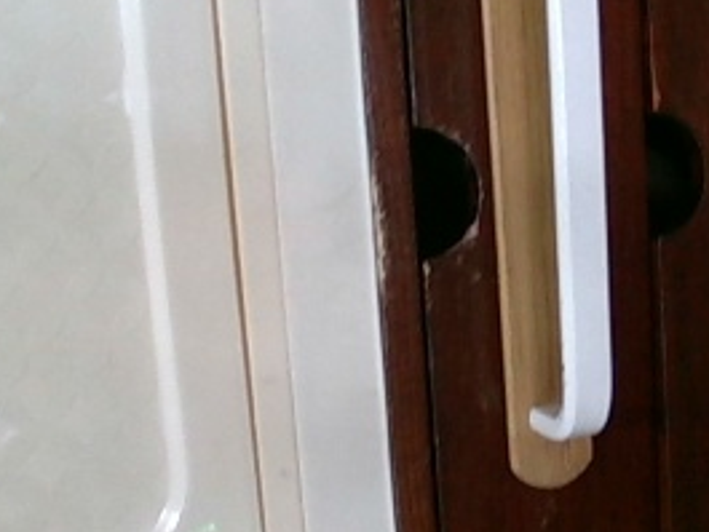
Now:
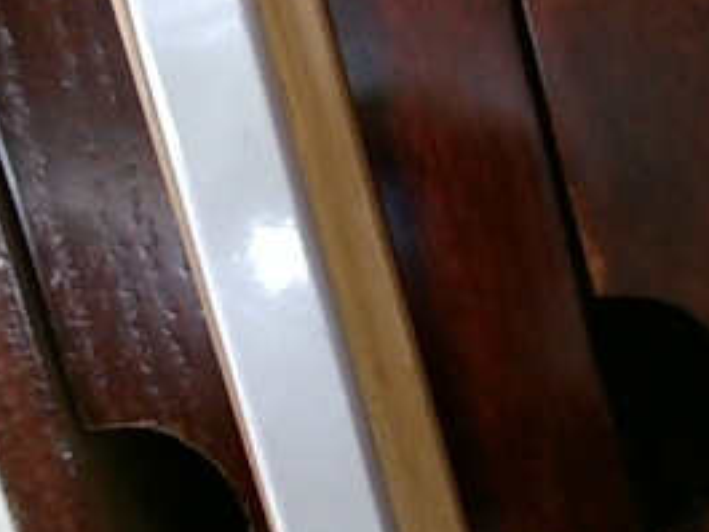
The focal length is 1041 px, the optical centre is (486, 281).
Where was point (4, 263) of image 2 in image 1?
[398, 25]
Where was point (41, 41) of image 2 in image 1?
out of view
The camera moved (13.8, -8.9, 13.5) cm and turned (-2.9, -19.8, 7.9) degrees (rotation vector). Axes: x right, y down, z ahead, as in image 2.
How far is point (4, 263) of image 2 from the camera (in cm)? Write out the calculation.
In image 1: (398, 25)
Lens distortion: small
With the camera's turn undone = (398, 25) rotated by (2.9, 19.8, -7.9) degrees = (724, -50)
Disparity in x = 724 − 4 = 720 px
Pixels from centre = 724 − 486 = 238 px
Depth = (focal length × move right − pixels from centre × move ahead) / disparity = (1041 × 13.8 − 238 × 13.5) / 720 = (14365.8 − 3213) / 720 = 11152.8 / 720 = 15.5 cm
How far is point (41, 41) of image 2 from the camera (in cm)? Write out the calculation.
In image 1: out of view, so can't triangulate
Depth by eye ≈ 15.1 cm
